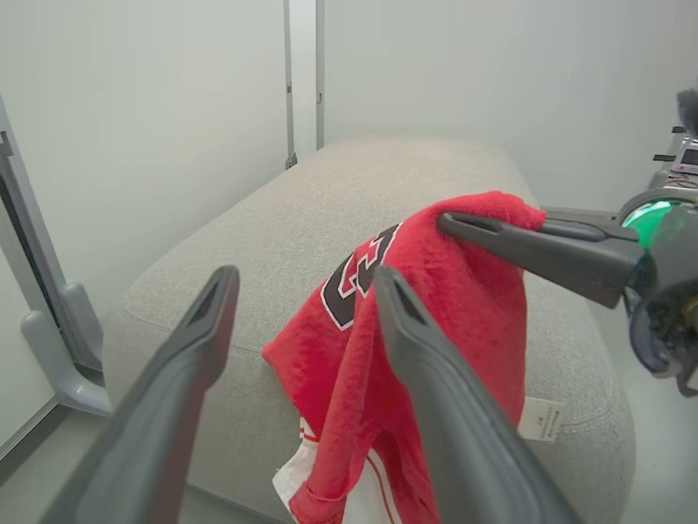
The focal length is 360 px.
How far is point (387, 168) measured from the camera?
0.720 meters

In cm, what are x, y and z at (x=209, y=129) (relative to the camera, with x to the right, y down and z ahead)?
(-36.4, -34.6, 89.2)

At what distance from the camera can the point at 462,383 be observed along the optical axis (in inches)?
2.55

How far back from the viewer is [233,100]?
980 mm

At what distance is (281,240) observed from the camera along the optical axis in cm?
45.5

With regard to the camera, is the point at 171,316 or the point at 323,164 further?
the point at 323,164

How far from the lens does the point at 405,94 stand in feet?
4.187

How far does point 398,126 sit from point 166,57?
0.858 meters

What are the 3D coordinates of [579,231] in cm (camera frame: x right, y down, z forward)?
(10.0, -1.3, 16.3)

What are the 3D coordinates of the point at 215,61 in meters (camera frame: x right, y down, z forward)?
(-0.344, -0.518, 0.872)

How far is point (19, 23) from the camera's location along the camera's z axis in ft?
1.383

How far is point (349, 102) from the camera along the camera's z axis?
1336 mm

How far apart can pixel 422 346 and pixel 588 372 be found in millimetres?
312

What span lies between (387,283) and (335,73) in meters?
1.395

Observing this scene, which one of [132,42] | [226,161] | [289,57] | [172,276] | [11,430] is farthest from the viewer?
[289,57]

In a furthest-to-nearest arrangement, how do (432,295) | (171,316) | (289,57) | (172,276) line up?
(289,57), (172,276), (171,316), (432,295)

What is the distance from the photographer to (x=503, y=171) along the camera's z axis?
2.622ft

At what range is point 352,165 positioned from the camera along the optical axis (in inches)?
29.43

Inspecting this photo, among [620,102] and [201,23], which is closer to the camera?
[201,23]

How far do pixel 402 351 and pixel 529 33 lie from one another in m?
1.369

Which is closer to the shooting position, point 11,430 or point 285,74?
point 11,430

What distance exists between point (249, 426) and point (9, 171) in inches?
19.20

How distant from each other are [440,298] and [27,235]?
0.611 metres
